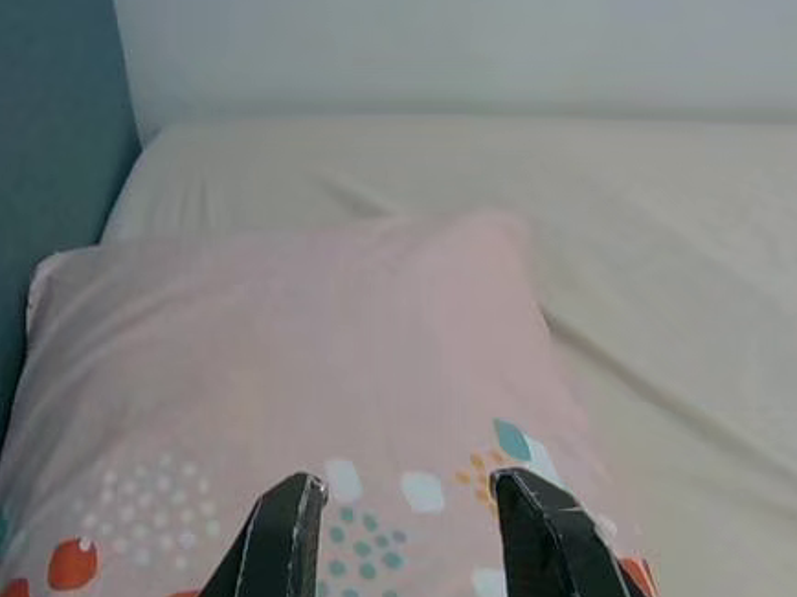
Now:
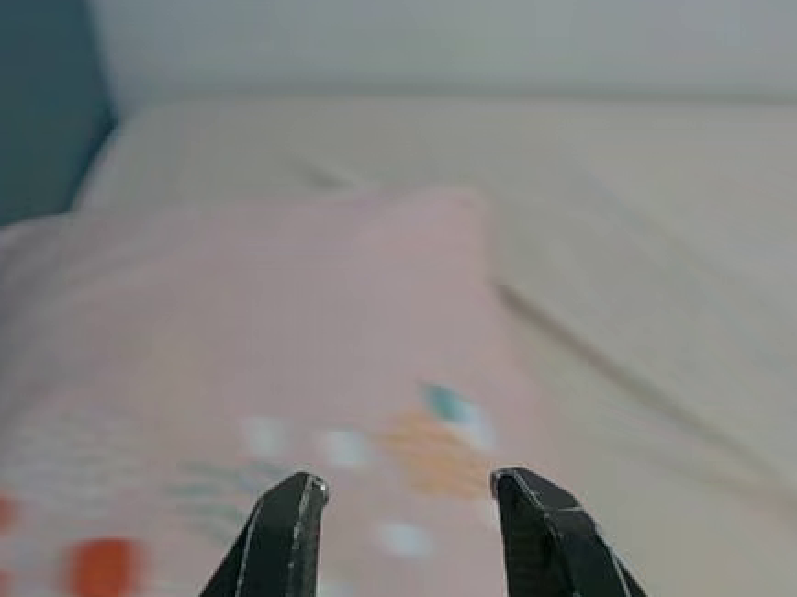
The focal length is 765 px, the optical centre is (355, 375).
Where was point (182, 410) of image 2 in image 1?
[256, 453]
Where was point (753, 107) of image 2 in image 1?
[777, 120]
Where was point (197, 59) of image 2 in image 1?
[223, 79]
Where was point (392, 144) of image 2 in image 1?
[420, 162]
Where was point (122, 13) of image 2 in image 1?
[148, 34]
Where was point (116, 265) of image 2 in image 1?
[172, 300]
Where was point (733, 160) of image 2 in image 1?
[760, 175]
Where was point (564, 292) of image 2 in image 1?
[602, 314]
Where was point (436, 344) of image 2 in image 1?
[497, 379]
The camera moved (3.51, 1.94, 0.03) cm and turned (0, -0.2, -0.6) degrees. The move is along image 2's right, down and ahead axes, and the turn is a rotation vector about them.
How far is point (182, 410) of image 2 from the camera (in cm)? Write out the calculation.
In image 1: (256, 453)
Lens distortion: small
With the camera's turn undone = (256, 453) rotated by (0, 0.2, 0.6) degrees = (258, 452)
Disparity in x = 258 - 182 = 76 px
Pixels from centre = 258 - 355 = -97 px
Depth = (focal length * move right - pixels from centre * move ahead) / disparity = (765 * 3.51 - (-97) * 0.03) / 76 = (2685.15 - (-2.91)) / 76 = 2688.06 / 76 = 35.4 cm
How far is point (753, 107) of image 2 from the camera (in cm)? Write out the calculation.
In image 1: (777, 120)
Lens distortion: small
With the camera's turn undone = (777, 120) rotated by (0, 0.2, 0.6) degrees = (783, 124)
Disparity in x = 783 - 753 = 30 px
Pixels from centre = 783 - 355 = 428 px
Depth = (focal length * move right - pixels from centre * move ahead) / disparity = (765 * 3.51 - 428 * 0.03) / 30 = (2685.15 - 12.84) / 30 = 2672.31 / 30 = 89.1 cm
